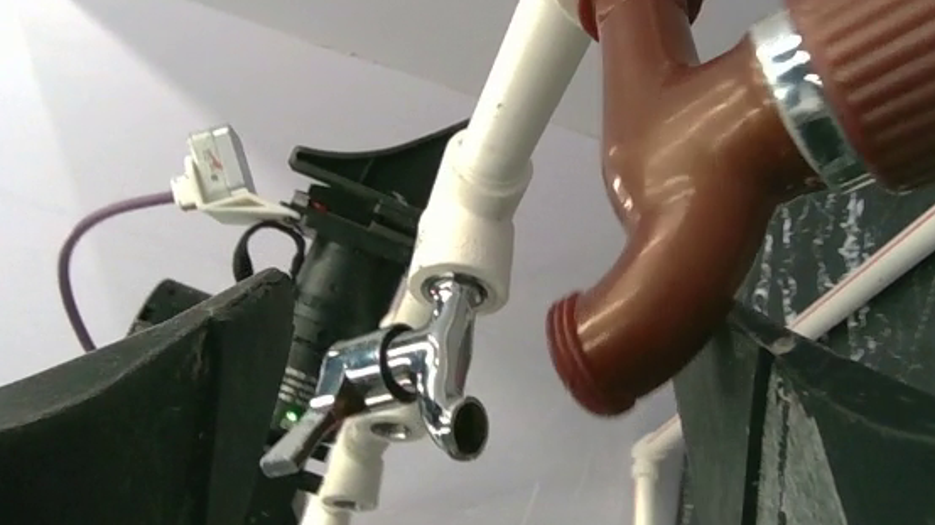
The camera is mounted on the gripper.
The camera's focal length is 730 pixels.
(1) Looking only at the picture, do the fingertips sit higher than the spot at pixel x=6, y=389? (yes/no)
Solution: yes
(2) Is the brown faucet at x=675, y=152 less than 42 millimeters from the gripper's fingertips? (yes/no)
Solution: no
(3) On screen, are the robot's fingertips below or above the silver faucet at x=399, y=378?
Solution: above
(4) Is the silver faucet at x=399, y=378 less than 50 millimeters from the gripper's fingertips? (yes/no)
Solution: no
